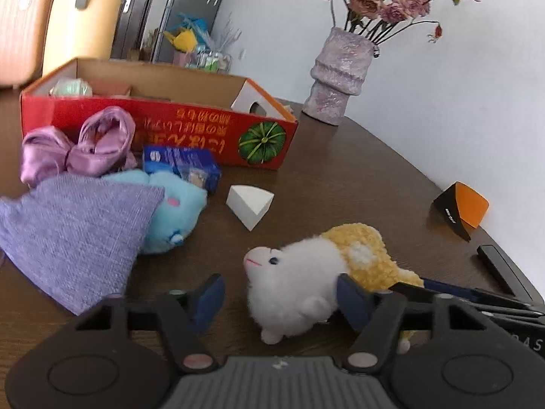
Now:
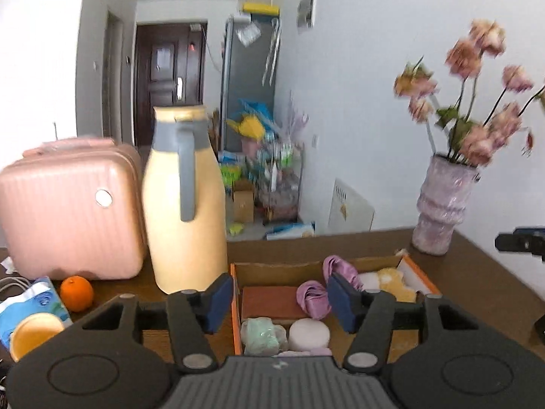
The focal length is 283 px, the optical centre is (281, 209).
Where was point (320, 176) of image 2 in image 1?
hidden
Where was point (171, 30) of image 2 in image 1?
out of view
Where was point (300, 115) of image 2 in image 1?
[234, 32]
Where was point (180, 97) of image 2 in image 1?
[126, 13]
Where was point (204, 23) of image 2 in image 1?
out of view
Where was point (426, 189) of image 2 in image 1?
[320, 57]
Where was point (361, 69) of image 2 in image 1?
out of view
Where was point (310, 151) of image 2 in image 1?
[235, 63]
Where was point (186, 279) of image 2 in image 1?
hidden
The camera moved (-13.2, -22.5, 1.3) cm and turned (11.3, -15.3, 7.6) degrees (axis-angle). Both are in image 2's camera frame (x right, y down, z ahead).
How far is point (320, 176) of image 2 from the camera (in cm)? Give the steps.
Match in image 1: hidden, so can't triangulate
Depth ~ 187.1 cm
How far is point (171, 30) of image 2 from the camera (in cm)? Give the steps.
Match in image 1: out of view, so can't triangulate
Depth ~ 356.6 cm
